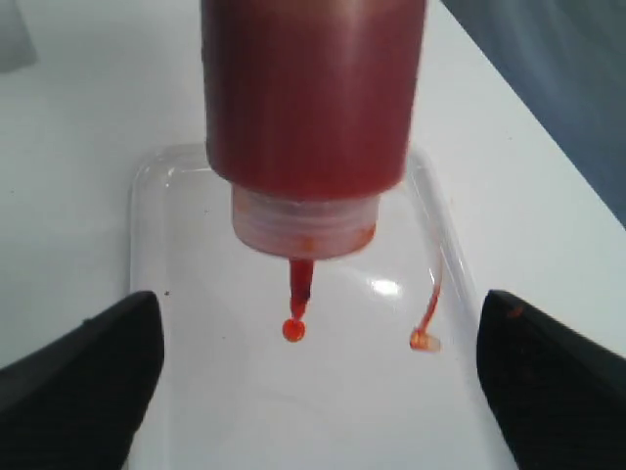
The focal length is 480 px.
I'd like to know the distance between point (x=129, y=428) and the bottle at (x=313, y=88). No need to be exact. Reply in plain English. If it isn't there, say 'NOT_FOUND'.
That's roughly 9 centimeters.
